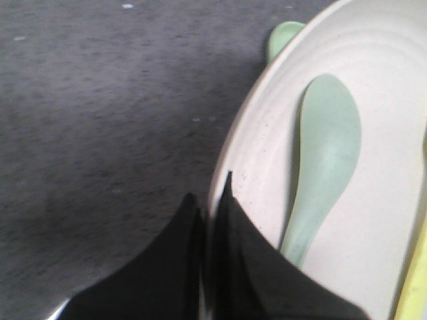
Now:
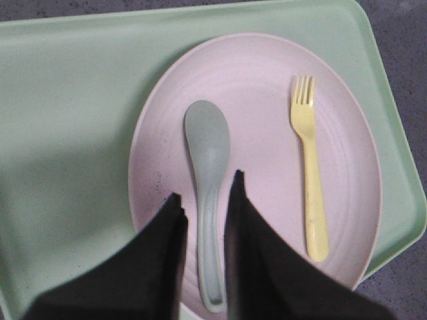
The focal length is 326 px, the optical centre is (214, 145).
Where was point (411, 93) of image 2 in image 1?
out of view
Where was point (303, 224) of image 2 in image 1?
out of view
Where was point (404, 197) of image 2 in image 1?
out of view
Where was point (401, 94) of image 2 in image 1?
out of view
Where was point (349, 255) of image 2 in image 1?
out of view
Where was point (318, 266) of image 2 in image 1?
out of view
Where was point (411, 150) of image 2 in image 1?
out of view
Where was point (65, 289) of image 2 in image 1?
on the gripper
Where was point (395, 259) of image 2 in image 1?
out of view
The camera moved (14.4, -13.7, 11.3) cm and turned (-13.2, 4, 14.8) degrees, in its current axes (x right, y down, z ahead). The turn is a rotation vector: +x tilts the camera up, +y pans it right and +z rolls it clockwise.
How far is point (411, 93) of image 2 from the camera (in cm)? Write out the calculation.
Match in image 1: out of view, so can't triangulate
Depth by eye ~ 39.2 cm
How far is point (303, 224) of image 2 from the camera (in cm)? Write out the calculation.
Match in image 1: out of view, so can't triangulate
Depth by eye ~ 28.6 cm
